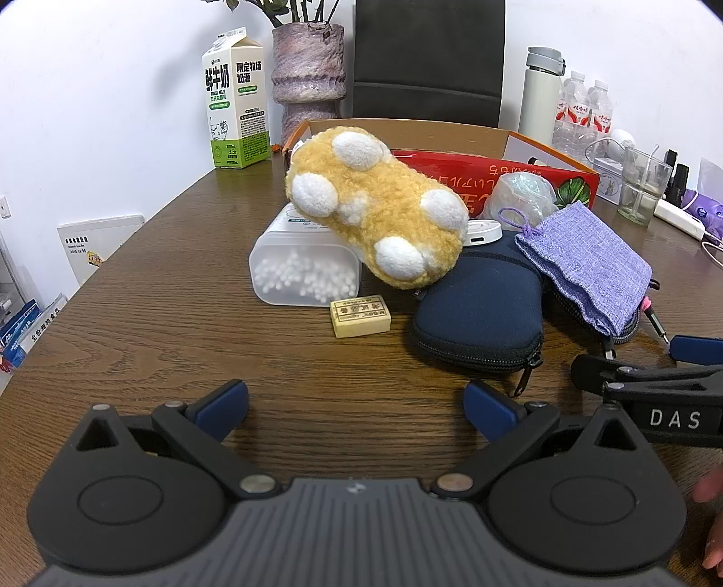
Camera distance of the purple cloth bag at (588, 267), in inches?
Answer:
It's 7.2 in away.
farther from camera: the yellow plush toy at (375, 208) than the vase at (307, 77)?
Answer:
No.
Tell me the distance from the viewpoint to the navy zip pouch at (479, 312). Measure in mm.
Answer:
Its depth is about 155 mm.
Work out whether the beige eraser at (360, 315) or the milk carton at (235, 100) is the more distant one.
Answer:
That's the milk carton.
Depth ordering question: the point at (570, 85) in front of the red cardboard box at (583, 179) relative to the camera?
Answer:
No.
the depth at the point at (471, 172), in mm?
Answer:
Estimated at 271 mm.
